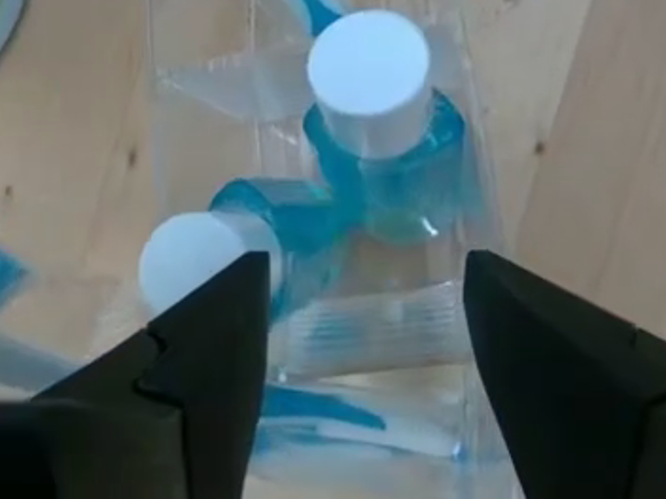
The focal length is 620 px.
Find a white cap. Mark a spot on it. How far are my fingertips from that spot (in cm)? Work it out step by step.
Where the fingertips would meet: at (364, 272), depth ≈ 11.0 cm
White cap: at (368, 63), depth ≈ 11.2 cm
Ahead = object depth − fingertip depth = 11.2 − 11.0 = 0.2 cm
Right of the fingertips ≈ 0.1 cm
Down from the fingertips ≈ -3.8 cm
Straight-line distance = √(ahead² + right² + down²) = √(0.2² + 0.1² + (-3.8)²) = 3.8 cm
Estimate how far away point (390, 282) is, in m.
0.198
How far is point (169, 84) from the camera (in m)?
0.217
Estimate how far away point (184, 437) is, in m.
0.060
